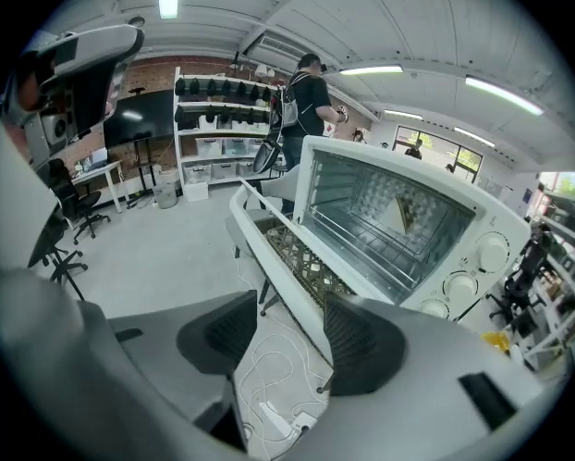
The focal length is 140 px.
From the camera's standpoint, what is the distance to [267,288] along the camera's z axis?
0.898 metres

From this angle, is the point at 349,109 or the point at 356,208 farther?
the point at 349,109

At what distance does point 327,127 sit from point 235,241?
3747mm

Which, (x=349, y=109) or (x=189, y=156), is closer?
(x=189, y=156)

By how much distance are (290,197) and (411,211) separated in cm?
71.2

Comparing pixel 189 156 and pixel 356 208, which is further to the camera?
pixel 189 156

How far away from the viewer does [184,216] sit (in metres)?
1.601

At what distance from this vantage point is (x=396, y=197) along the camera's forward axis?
0.302 metres

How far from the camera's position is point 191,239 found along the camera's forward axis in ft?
4.211

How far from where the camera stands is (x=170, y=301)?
0.742 m

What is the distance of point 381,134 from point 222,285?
6.761 meters

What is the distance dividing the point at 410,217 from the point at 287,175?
75.7cm

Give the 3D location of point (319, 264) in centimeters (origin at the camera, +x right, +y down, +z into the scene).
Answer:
(8.1, 8.6, 34.7)

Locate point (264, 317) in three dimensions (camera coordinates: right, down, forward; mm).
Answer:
(-140, 534, 784)

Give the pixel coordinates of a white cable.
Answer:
[270,377]

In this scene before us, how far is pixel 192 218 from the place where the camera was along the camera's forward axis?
1.589 meters

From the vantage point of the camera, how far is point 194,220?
5.083 ft

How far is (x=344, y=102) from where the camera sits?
328.2 cm
